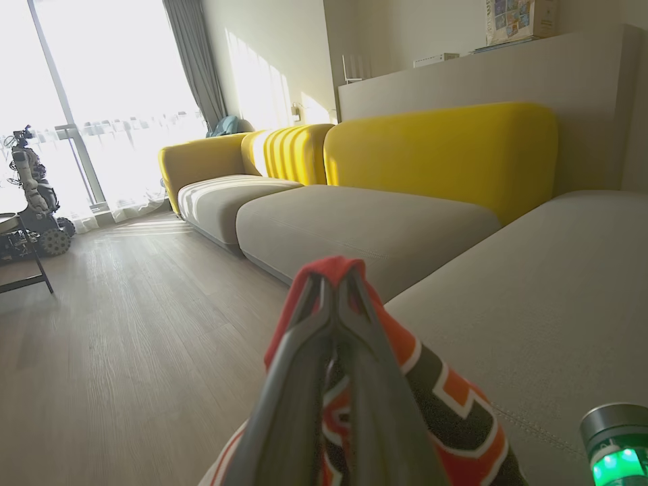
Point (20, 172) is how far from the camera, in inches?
101.4 in.
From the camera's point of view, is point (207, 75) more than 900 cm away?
No.
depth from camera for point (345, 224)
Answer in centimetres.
112.1 cm.
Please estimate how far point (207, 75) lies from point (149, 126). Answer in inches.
34.4 in.
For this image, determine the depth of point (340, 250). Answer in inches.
40.0 in.
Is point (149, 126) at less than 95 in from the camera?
No.
